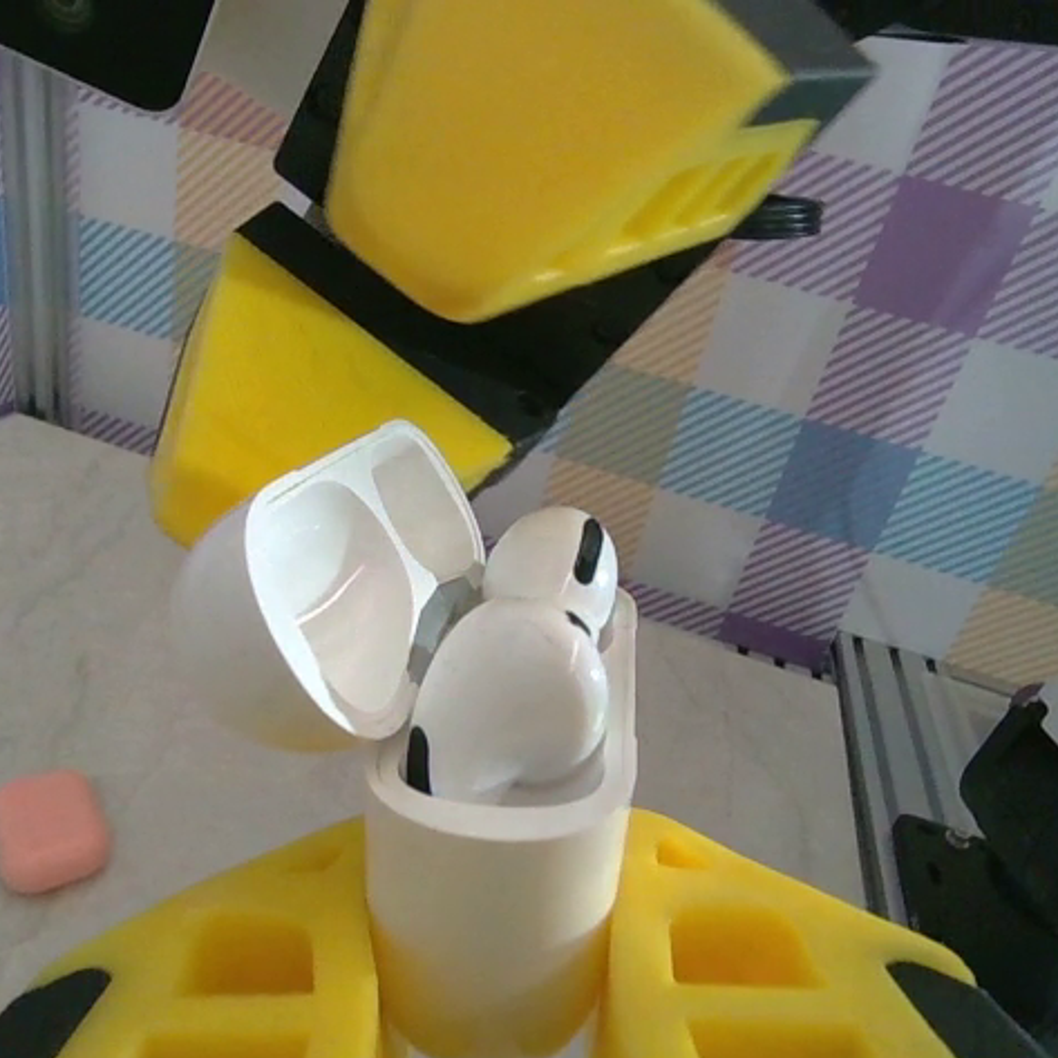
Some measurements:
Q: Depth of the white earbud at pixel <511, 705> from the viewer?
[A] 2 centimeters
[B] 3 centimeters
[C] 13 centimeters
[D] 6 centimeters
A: D
